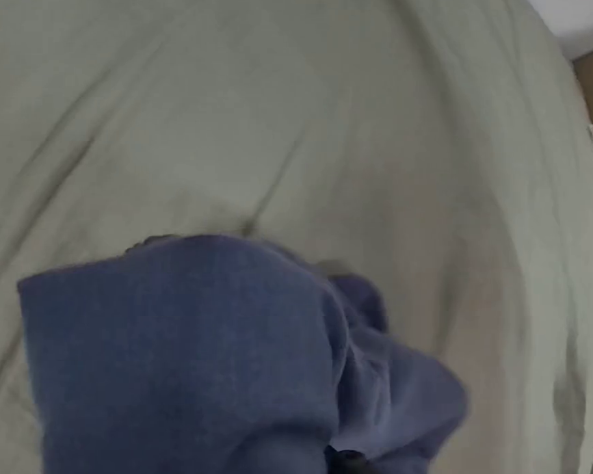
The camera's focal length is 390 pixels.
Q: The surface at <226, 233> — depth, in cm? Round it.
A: about 17 centimeters
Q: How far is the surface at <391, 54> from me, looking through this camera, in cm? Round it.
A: about 29 centimeters
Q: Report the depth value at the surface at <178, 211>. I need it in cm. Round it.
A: about 16 centimeters
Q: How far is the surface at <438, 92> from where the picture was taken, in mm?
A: about 313 millimeters
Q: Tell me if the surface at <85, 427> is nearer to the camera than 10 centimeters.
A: yes
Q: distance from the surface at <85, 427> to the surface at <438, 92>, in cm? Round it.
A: about 34 centimeters
